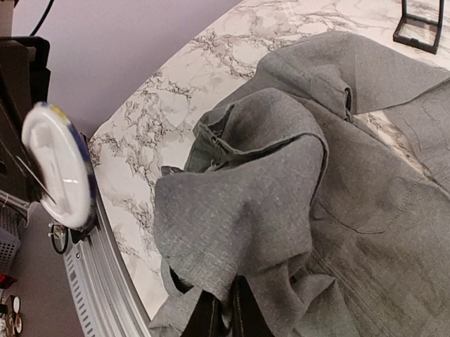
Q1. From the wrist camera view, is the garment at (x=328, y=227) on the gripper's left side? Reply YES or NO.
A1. NO

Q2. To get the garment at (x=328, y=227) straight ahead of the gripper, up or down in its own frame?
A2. Down.

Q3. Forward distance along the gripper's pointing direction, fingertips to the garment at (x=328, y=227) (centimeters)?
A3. About 8.9cm.

